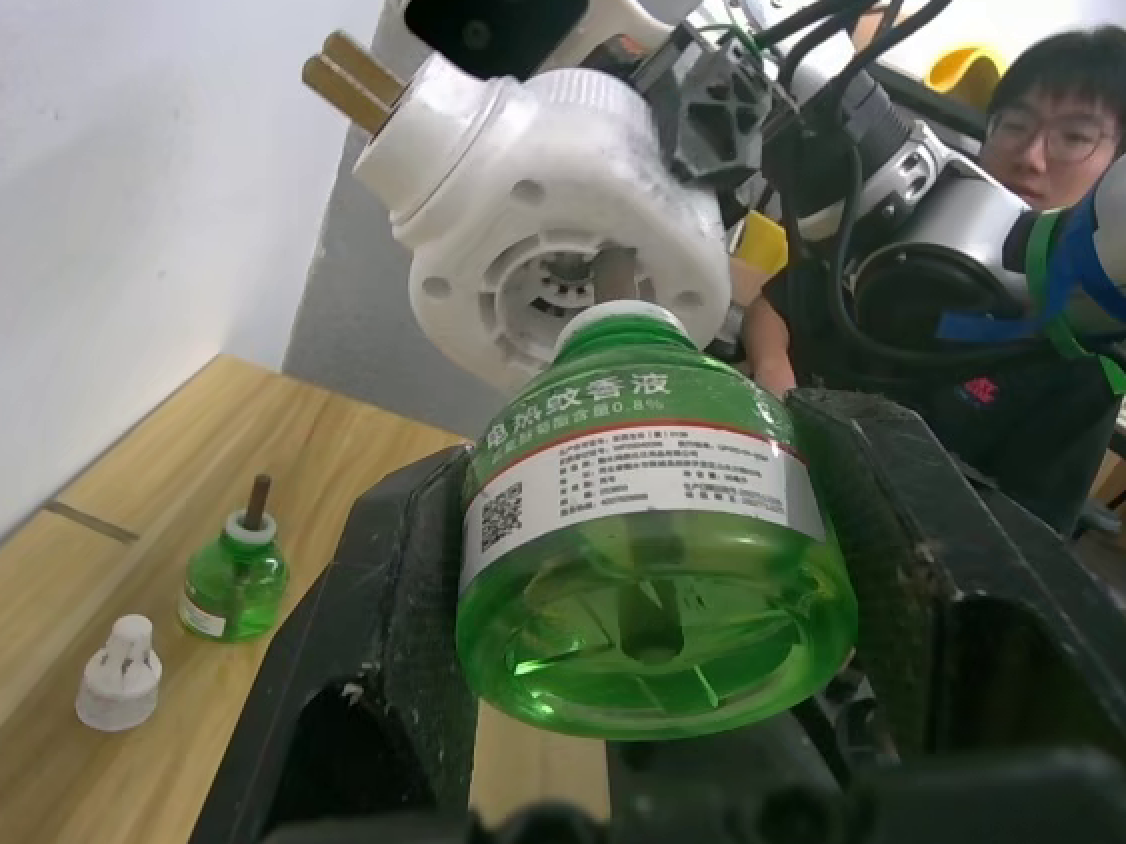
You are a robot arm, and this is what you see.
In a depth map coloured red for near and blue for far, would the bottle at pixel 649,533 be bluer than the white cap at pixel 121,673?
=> no
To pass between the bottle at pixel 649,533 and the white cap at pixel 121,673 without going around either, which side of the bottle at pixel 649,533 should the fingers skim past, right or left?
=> left
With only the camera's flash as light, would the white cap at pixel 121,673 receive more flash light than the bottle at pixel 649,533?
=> no
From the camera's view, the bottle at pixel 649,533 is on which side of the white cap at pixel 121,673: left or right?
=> right
